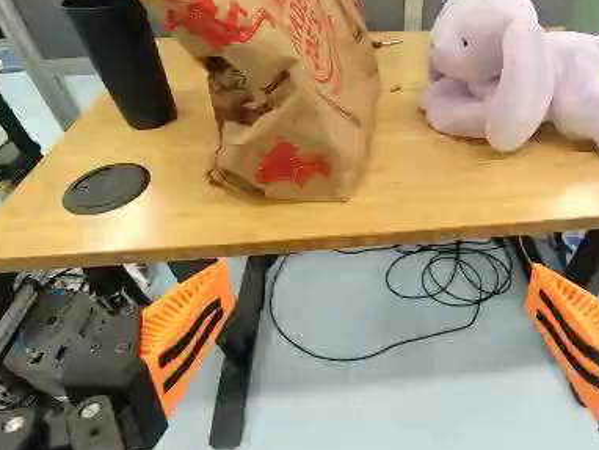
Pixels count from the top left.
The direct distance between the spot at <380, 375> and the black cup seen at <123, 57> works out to 89 centimeters.
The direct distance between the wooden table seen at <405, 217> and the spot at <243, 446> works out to 80 centimeters.
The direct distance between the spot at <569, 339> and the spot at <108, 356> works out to 16 centimeters.
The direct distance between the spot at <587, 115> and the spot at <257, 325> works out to 99 centimeters.
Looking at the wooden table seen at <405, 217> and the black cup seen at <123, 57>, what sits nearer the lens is the wooden table.
